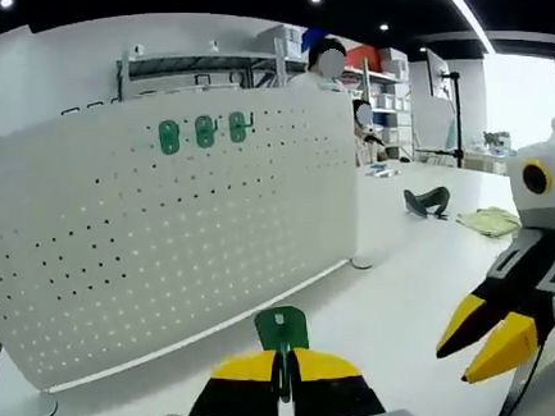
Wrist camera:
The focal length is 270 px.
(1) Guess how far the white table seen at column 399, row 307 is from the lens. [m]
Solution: 0.421 m.
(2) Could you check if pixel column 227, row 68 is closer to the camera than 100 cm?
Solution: No.
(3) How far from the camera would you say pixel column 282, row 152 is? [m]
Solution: 0.436 m.
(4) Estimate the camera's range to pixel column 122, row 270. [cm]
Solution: 31.2 cm.
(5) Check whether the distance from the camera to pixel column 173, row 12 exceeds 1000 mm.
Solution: Yes.
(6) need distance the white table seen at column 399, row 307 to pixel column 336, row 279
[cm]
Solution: 15.3 cm.
